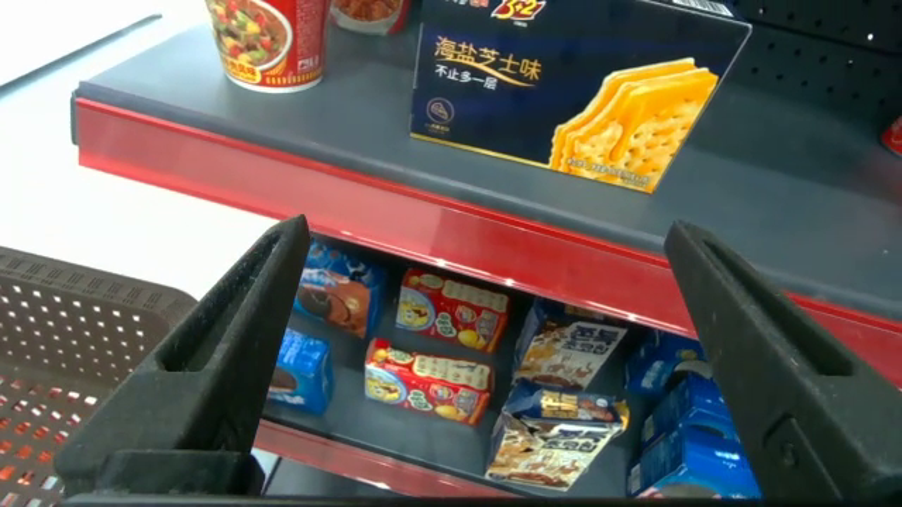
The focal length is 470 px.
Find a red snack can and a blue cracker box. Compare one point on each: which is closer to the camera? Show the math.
Red snack can: at (268, 33), depth ≈ 25.8 cm
Blue cracker box: at (302, 380), depth ≈ 49.0 cm
Comparison: 25.8 < 49.0
Closer: red snack can
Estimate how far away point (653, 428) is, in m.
0.548
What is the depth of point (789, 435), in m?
0.079
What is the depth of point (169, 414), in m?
0.070
